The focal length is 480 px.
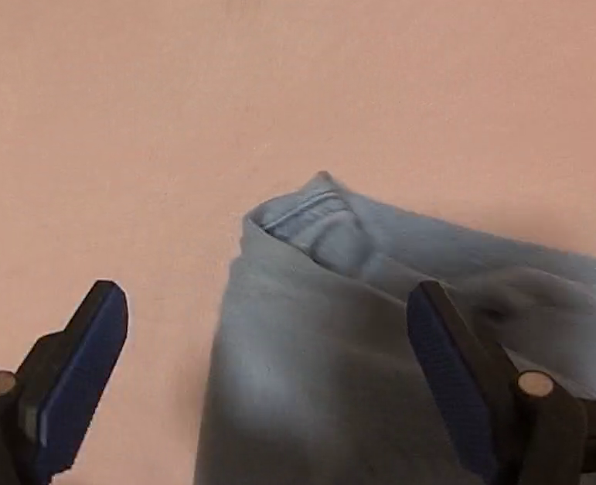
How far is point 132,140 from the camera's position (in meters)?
0.23

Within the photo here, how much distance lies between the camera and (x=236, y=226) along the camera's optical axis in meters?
0.20

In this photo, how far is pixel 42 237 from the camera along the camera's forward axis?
229 millimetres

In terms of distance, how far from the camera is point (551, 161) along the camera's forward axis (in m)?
0.16

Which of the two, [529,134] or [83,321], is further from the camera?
[529,134]

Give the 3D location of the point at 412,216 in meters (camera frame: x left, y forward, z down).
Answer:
(-0.041, 0.168, -0.009)

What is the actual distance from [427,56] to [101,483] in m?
0.23

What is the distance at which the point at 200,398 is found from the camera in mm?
179

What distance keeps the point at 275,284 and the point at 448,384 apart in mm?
95

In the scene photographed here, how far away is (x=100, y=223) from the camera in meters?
0.22

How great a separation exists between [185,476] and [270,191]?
12.2cm

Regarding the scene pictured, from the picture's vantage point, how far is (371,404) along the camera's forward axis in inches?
6.01

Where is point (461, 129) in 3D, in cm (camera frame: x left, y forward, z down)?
(-6.4, 17.5, -4.2)

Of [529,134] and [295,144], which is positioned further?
[295,144]

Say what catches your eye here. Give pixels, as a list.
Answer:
- jeans [503,356]

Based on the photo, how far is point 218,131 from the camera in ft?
0.69

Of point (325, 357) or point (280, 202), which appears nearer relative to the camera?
point (325, 357)

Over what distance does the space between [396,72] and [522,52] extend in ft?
0.18
